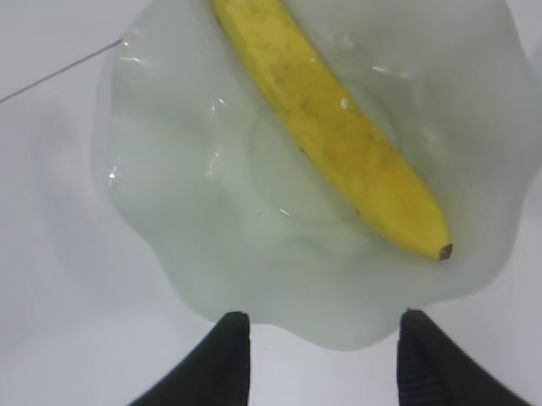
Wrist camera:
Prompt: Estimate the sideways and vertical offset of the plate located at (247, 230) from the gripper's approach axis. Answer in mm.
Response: left 43 mm, then down 36 mm

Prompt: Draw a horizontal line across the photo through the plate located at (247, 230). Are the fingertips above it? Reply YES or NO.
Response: NO

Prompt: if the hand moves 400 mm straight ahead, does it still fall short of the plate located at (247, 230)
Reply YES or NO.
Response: NO

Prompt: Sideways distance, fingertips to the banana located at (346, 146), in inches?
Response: right 0.5 in

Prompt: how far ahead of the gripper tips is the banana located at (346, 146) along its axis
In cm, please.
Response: 14.9 cm

